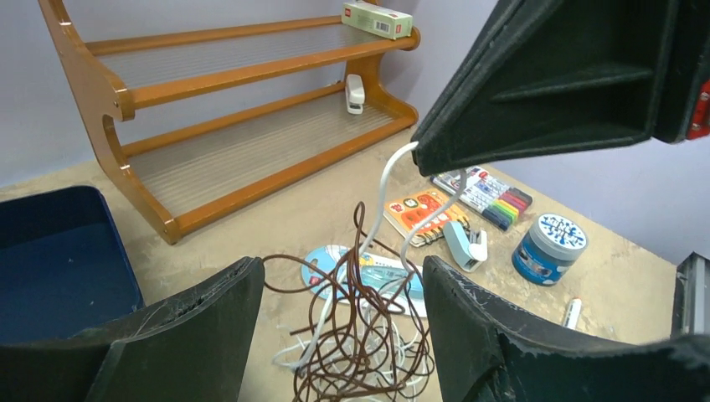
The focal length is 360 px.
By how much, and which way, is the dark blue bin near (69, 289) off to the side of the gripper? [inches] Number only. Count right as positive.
-10.7
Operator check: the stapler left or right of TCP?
right
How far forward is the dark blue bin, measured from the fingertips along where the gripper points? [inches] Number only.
3.5
